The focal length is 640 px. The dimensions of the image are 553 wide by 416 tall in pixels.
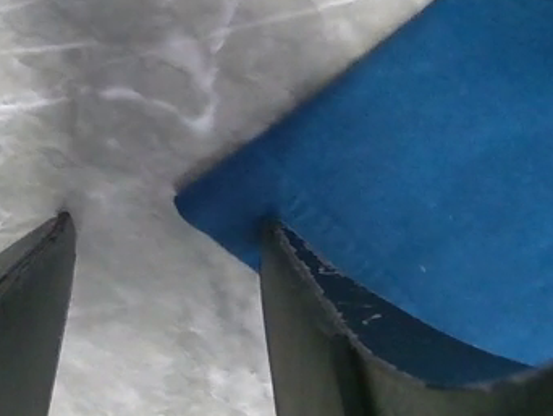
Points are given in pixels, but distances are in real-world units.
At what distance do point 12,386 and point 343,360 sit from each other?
0.06 meters

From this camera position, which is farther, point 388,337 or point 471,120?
point 471,120

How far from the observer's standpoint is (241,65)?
127 millimetres

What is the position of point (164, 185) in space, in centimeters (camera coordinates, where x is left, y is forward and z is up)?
(2.6, 14.3, 0.5)

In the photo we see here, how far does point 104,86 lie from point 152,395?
4.08 inches

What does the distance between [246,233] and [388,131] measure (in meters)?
0.04

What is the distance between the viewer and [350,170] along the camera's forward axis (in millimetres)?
146

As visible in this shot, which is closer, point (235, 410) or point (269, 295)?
point (269, 295)

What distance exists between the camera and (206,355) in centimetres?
18.2

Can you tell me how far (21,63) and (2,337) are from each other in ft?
0.18

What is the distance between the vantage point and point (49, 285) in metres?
0.12

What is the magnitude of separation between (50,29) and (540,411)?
10.6 centimetres

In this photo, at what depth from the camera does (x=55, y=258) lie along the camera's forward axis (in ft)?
0.42

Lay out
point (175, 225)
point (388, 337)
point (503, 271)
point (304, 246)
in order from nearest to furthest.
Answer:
point (388, 337), point (304, 246), point (175, 225), point (503, 271)

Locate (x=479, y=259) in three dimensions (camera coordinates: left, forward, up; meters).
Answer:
(-0.051, 0.170, -0.013)

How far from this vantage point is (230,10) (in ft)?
0.39

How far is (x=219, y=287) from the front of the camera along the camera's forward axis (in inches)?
6.53

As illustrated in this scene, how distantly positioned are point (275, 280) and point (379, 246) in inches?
1.72

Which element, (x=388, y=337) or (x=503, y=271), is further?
(x=503, y=271)

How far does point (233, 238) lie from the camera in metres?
0.15

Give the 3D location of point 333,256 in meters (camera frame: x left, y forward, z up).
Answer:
(-0.014, 0.161, -0.012)

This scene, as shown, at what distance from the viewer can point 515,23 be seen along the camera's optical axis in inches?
5.03

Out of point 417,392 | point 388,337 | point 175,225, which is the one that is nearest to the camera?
point 417,392
